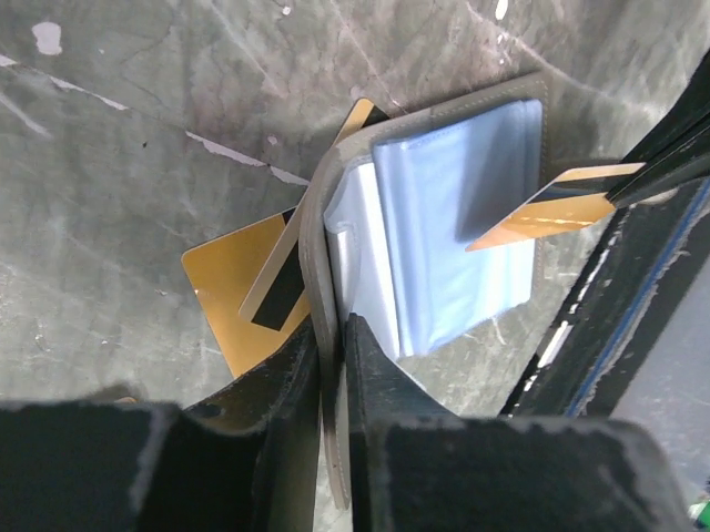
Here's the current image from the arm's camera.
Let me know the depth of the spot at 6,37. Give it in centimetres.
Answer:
Approx. 10.9 centimetres
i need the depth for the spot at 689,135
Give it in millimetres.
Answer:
Approx. 149 millimetres
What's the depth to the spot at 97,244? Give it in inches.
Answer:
Approx. 5.3 inches
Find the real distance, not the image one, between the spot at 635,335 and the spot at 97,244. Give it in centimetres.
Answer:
Approx. 32.3 centimetres
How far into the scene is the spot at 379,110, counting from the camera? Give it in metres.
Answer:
Approx. 0.163 metres
